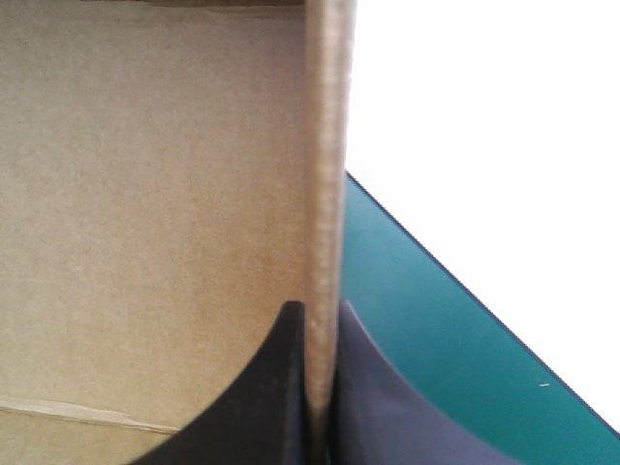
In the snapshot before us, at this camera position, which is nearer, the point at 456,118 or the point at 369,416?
the point at 369,416

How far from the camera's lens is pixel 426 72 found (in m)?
0.258

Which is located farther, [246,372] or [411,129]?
[411,129]

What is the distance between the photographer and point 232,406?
74 millimetres

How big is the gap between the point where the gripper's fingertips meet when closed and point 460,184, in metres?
0.169

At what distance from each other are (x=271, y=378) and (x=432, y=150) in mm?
202

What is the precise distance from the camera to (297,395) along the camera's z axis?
0.079 m

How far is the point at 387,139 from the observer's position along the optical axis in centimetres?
25.9

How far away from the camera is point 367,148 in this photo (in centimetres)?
25.9

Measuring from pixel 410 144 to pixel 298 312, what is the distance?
0.561 ft

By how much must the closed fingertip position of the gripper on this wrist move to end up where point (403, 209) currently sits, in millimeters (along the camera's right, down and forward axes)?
(50, -32, 140)

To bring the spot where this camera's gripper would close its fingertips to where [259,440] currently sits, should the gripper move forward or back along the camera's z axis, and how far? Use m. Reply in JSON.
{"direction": "back", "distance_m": 0.058}

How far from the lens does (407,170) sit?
10.27 inches

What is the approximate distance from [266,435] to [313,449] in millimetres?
32

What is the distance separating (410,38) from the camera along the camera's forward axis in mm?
257

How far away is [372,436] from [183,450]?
25mm

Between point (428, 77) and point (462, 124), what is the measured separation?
1.24 inches

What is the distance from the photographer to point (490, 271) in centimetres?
26.6

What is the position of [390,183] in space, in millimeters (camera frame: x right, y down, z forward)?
(45, -14, 261)

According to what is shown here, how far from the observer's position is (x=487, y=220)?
264 mm

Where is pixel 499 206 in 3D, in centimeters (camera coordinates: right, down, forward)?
(10.5, -0.2, 26.4)

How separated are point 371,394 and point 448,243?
0.649ft

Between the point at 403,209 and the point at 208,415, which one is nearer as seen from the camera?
the point at 208,415

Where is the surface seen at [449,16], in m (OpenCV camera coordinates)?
(0.075, -0.103, 0.257)
